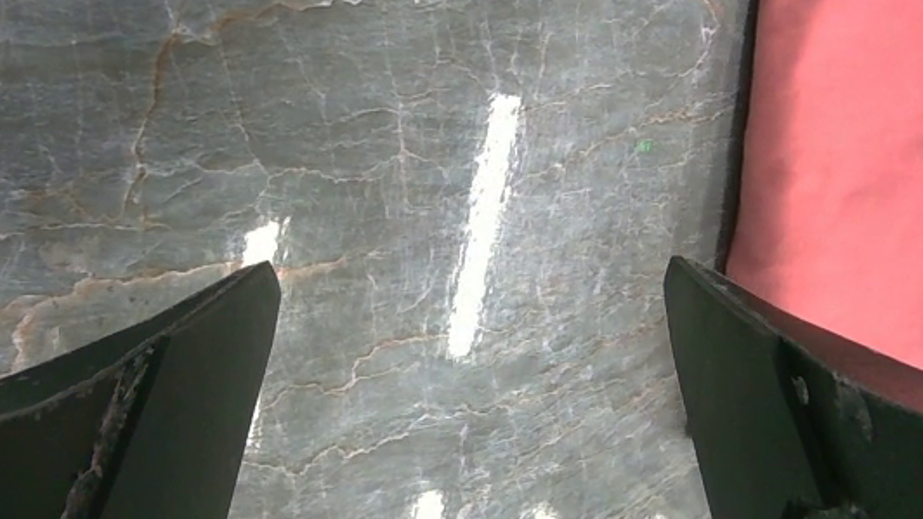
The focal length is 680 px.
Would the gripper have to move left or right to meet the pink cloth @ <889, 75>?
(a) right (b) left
(a)
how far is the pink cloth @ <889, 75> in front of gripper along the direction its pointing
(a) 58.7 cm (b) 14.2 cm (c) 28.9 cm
(b)
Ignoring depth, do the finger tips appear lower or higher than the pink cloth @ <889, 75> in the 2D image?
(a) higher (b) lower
(b)
